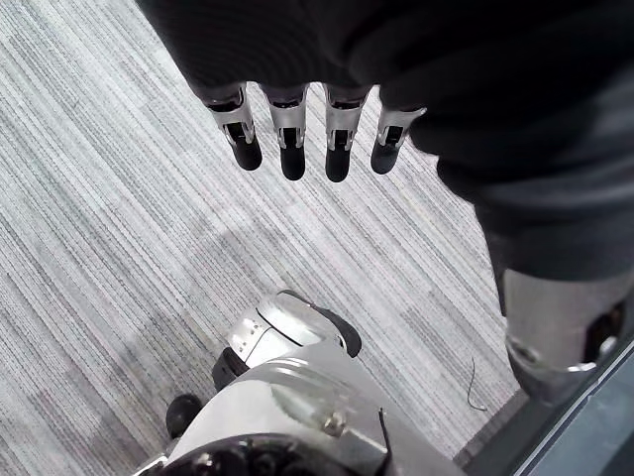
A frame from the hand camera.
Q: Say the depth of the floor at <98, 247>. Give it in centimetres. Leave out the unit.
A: 56.6
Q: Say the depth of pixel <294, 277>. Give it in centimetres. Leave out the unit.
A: 58.9
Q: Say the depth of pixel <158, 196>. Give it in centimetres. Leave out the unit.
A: 58.7
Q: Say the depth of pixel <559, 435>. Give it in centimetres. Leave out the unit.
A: 46.5
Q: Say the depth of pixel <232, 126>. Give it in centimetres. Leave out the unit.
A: 13.9
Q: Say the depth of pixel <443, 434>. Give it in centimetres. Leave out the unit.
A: 57.4
